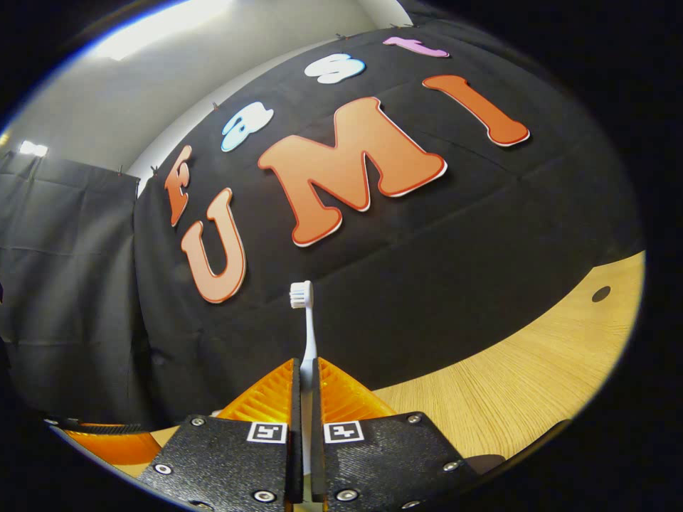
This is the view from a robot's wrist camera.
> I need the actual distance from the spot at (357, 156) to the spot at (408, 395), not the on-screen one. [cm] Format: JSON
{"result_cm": 51.0}
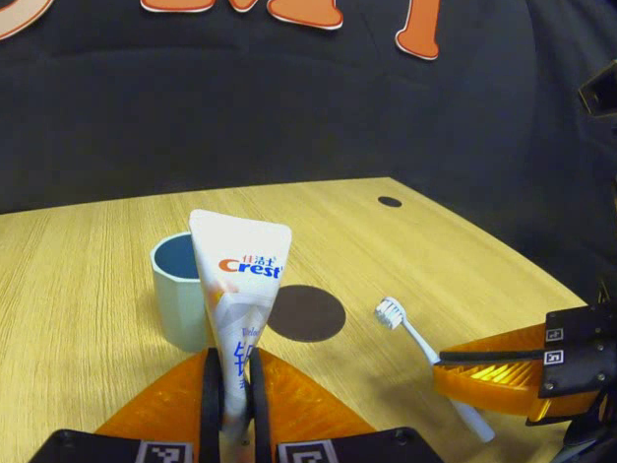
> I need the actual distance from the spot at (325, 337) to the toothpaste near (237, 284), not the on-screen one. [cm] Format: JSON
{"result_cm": 23.1}
